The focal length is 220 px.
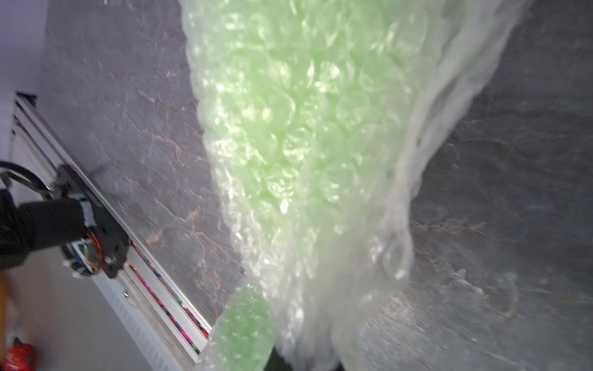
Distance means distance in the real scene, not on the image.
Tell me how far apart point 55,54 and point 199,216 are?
0.38 metres

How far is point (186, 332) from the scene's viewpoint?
275 mm

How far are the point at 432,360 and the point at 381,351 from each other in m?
0.04

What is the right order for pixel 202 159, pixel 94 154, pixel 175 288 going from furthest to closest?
pixel 94 154 → pixel 175 288 → pixel 202 159

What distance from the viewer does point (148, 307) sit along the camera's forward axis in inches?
12.05

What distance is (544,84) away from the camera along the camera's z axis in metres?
0.12

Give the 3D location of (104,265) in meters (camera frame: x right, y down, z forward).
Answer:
(-0.282, 0.109, 0.329)

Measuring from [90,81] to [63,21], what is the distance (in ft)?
0.38

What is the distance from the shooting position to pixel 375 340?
172 millimetres

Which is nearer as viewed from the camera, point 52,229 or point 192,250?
point 192,250

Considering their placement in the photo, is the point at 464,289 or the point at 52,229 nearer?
the point at 464,289

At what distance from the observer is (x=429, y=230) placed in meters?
0.15

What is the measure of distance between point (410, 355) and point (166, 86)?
0.34m

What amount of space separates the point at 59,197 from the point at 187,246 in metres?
0.28

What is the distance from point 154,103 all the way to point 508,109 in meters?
0.33

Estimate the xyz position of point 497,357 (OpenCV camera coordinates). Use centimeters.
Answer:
(13.0, 10.3, 13.9)

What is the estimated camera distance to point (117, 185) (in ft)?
1.03

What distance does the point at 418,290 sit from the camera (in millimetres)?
156

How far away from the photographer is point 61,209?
1.022 feet

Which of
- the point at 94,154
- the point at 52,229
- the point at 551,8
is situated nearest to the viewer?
the point at 551,8

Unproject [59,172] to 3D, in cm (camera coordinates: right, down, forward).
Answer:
(-39.1, -2.0, 36.9)

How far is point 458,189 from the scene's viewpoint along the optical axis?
142mm

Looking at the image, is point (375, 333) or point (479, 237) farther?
point (375, 333)
